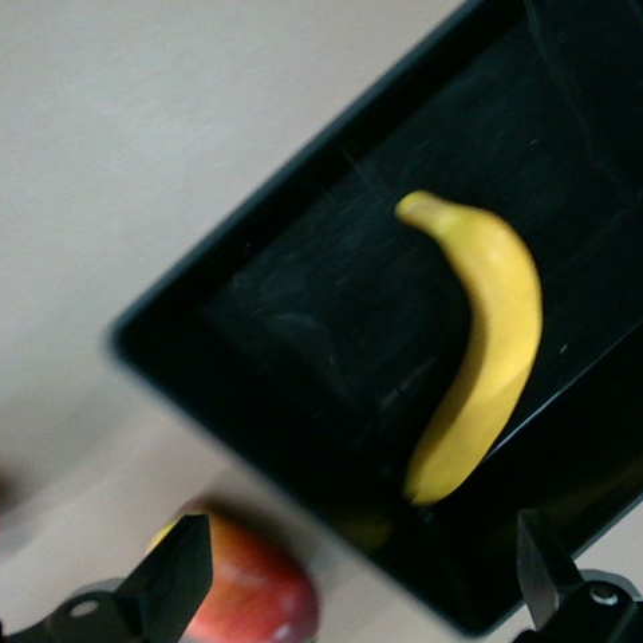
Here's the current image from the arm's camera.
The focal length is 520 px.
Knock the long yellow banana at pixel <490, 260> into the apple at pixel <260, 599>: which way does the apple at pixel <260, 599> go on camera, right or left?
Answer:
left
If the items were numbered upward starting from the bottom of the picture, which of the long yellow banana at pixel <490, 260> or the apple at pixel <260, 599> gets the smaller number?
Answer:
the apple
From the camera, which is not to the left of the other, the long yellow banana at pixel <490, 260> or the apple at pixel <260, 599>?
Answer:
the long yellow banana
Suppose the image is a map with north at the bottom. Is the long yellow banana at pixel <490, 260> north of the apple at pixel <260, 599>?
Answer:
no
